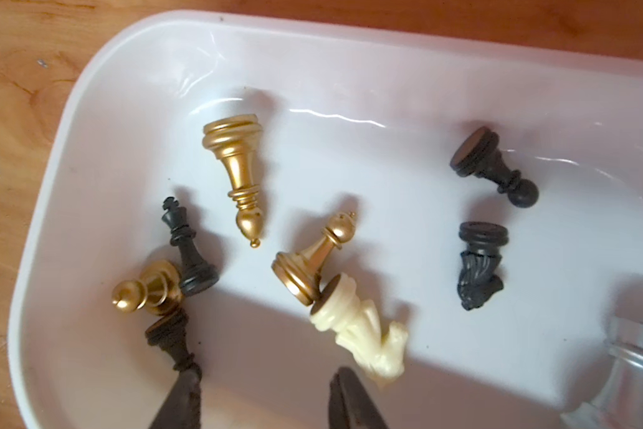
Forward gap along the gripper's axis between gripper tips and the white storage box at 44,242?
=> It's 7 cm.
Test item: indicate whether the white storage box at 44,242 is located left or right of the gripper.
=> Left!
